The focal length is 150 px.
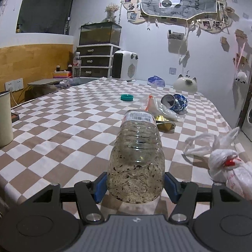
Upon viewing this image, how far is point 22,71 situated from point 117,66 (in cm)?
76.2

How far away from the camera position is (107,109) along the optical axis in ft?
1.48

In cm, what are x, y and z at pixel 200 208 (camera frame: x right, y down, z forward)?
(9.4, 10.2, 14.3)

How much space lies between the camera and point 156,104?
391 mm

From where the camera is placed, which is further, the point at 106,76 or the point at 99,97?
the point at 106,76

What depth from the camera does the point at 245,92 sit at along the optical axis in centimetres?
89.1

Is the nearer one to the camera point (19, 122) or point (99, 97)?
point (19, 122)

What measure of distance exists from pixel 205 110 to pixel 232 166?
45.2cm

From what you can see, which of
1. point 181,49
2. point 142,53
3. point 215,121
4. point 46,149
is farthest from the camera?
point 142,53

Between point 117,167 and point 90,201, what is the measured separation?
53 millimetres

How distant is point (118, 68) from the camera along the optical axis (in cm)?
94.1

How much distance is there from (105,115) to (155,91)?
18.63 inches

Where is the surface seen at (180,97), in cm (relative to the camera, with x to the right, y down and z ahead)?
(19.8, -10.8, 49.8)

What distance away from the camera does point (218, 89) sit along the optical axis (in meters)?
0.99

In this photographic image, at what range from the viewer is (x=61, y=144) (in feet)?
0.83

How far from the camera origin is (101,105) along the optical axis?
48.1 centimetres

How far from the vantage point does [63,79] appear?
1.08 m
